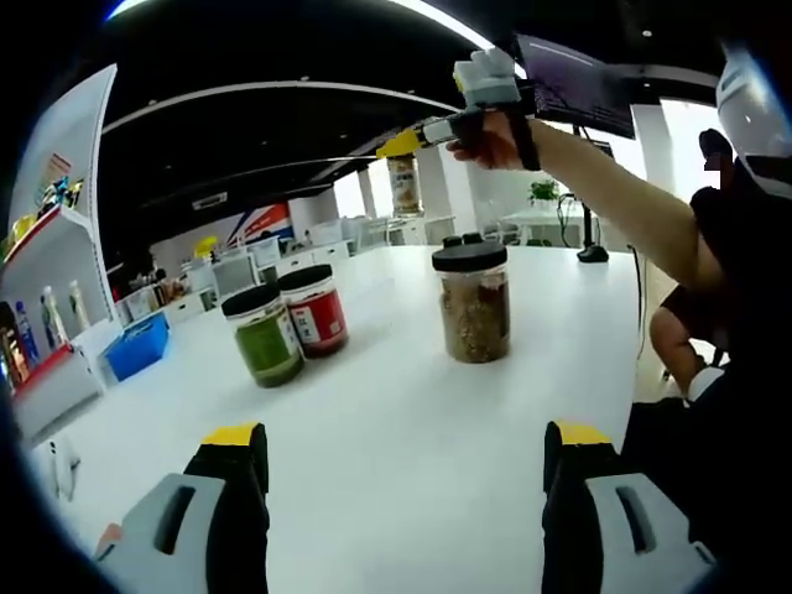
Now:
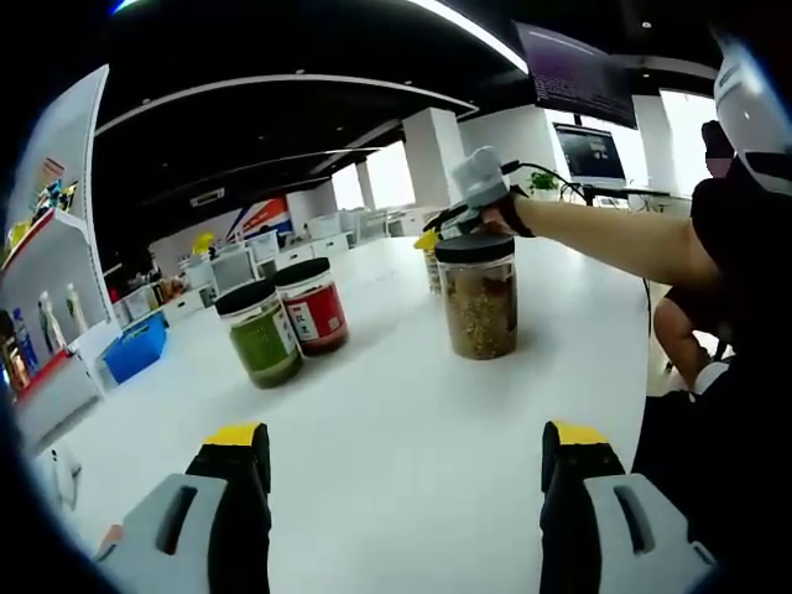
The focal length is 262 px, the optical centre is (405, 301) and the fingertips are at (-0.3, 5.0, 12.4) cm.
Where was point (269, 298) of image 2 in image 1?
[273, 302]
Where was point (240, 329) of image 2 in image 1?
[245, 330]
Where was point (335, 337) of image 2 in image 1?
[336, 340]
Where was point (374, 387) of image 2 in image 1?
[372, 388]
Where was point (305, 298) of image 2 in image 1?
[307, 303]
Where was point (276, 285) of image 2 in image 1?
[281, 289]
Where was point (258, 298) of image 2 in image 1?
[262, 302]
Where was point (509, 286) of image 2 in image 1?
[501, 293]
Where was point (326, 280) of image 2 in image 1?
[328, 286]
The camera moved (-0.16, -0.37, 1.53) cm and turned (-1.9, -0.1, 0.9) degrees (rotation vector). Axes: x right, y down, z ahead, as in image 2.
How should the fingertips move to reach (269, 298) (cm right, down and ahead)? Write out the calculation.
Same point in image 1: (273, 302)
Lens distortion: small
With the camera's turn undone = (273, 302) rotated by (1.9, 0.1, -0.9) degrees = (273, 295)
Shift in x = 273 - 269 = 4 px, too small to triangulate
Depth by eye ~ 28.0 cm
Right of the camera ~ -16.1 cm
Down from the camera ~ -0.3 cm
From the fingertips = (right, down, depth) - fingertips = (-16.1, -0.3, 28.0) - (-0.3, 5.0, 12.4) = (-15.8, -5.3, 15.6) cm
Is that point where the fingertips would close? no
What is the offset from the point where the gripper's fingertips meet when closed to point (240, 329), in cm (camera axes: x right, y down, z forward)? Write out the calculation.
Same point in image 1: (245, 330)
Lens distortion: too large to triangulate
Depth by eye ~ 25.9 cm
Right of the camera ~ -19.0 cm
Down from the camera ~ 3.3 cm
From the fingertips = (right, down, depth) - fingertips = (-19.0, 3.3, 25.9) - (-0.3, 5.0, 12.4) = (-18.7, -1.7, 13.5) cm
Is that point where the fingertips would close? no
